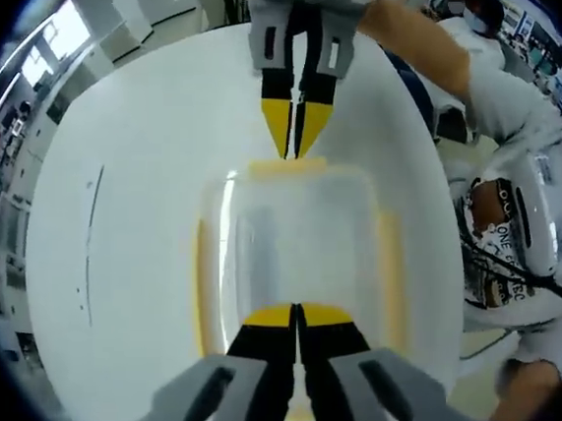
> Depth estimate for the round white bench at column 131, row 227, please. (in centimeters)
24.2 centimeters
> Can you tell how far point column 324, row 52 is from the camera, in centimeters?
11.5 centimeters
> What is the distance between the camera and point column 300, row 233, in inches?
8.6 inches
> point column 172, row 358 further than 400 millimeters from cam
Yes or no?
No
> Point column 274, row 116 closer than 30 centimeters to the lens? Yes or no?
Yes
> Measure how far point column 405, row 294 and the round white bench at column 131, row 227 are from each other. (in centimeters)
36.5 centimeters
